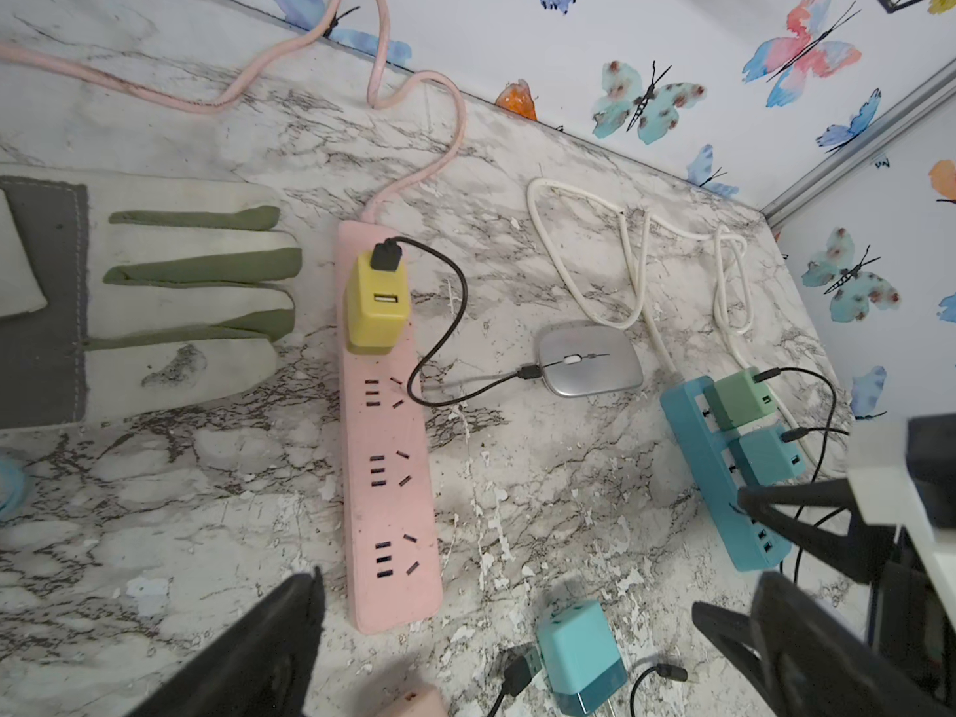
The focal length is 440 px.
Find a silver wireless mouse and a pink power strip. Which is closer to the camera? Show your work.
Silver wireless mouse: at (586, 355), depth ≈ 36.5 cm
Pink power strip: at (389, 503), depth ≈ 23.5 cm
Comparison: 23.5 < 36.5
Closer: pink power strip
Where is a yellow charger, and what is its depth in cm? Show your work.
Pixel: (376, 293)
Endpoints: (377, 245), (377, 354)
Apparent size = 354 − 245 = 109 px
True size ≈ 6.1 cm
Distance = focal length × true size / apparent size = 440 × 6.1 / 109 = 24.6 cm
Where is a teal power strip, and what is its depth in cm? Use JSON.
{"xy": [756, 547], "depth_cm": 36.7}
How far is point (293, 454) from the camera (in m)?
0.246
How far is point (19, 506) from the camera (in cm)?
18.6
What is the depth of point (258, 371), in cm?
24.2
